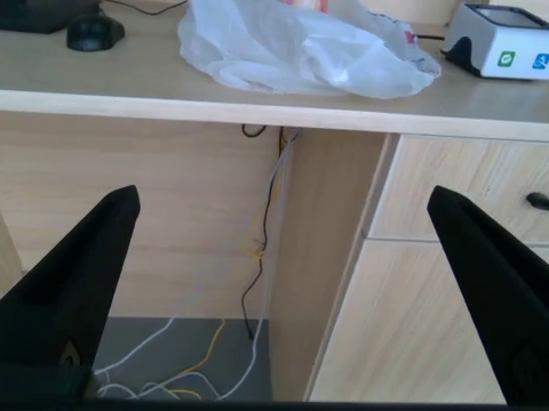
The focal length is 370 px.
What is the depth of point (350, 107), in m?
0.353
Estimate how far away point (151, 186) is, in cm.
91.0
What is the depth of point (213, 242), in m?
1.033
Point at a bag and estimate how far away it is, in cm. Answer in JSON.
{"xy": [293, 51], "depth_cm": 29.9}
